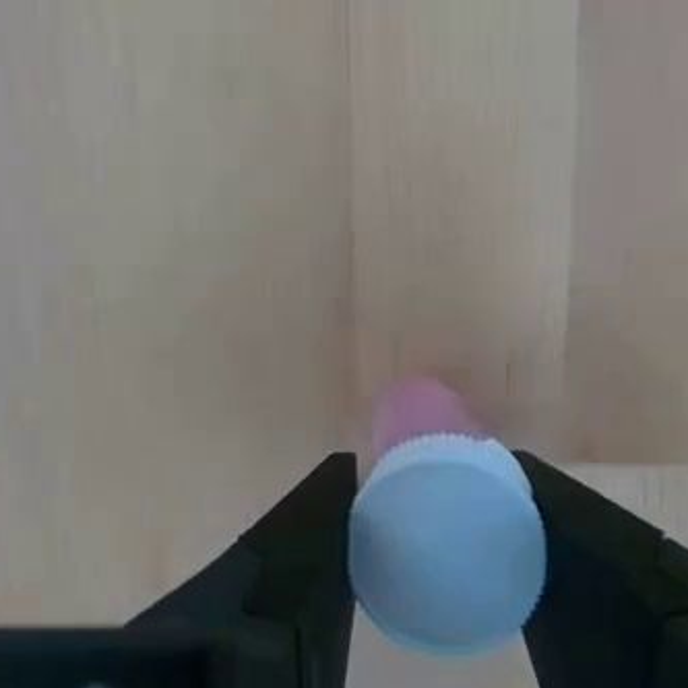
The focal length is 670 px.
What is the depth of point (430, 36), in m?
0.14
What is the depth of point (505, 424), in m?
0.15
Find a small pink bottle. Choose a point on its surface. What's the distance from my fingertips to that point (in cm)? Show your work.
Where the fingertips would meet: pixel (433, 484), depth ≈ 10.9 cm
Small pink bottle: pixel (439, 525), depth ≈ 8.4 cm
Ahead = object depth − fingertip depth = 8.4 − 10.9 = -2.5 cm
Right of the fingertips ≈ -0.2 cm
Down from the fingertips ≈ 0.1 cm
Distance = √(ahead² + right² + down²) = √((-2.5)² + (-0.2)² + 0.1²) = 2.5 cm
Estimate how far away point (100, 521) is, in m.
0.16
